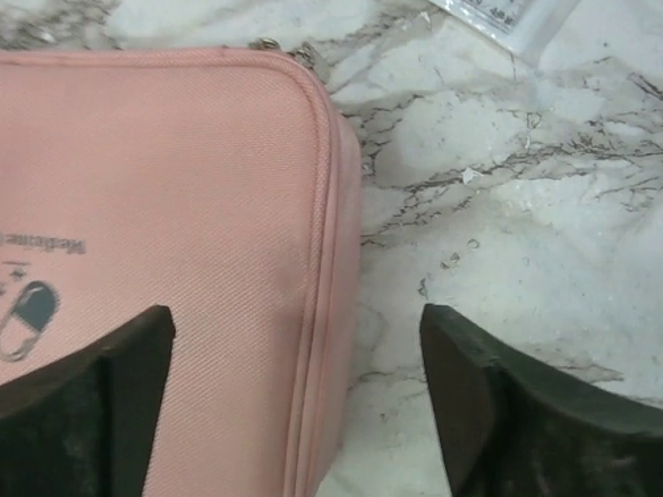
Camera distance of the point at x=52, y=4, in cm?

Close to 32.8 centimeters.

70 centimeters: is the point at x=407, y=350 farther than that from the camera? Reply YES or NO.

NO

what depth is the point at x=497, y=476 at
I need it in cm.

It's 9.1 centimeters away.

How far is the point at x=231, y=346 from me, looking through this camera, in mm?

Maybe 205 millimeters.

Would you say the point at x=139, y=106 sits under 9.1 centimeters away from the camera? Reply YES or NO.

NO

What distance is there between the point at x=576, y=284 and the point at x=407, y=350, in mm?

Roughly 95 millimeters in a straight line.

